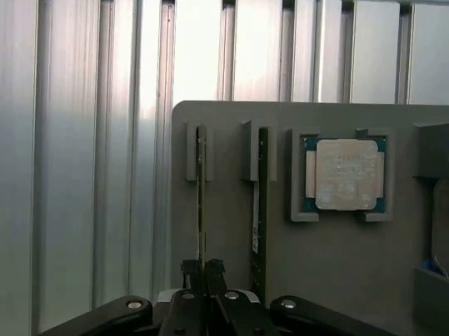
Q: Would the square silver CPU chip make it through a 67 mm-wide passage? (Y/N)
A: Y
Q: What's the camera depth reading for the grey parts tray (millimetres)?
A: 212
Q: Tell me how far into the scene the square silver CPU chip sits, measured from the camera. Report lengths in millimetres.
A: 198
